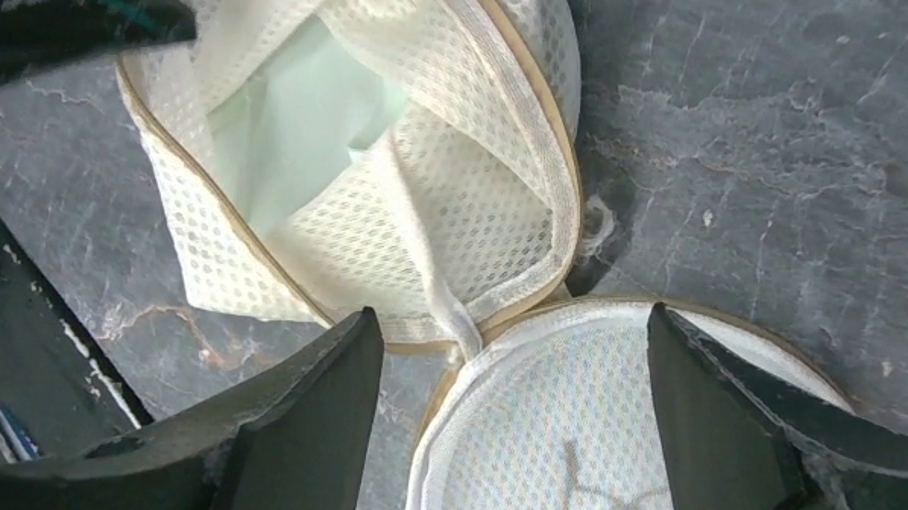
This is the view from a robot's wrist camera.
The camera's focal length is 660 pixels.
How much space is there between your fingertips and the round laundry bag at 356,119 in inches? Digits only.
4.5
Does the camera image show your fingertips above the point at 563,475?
yes
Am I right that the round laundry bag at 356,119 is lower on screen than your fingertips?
no
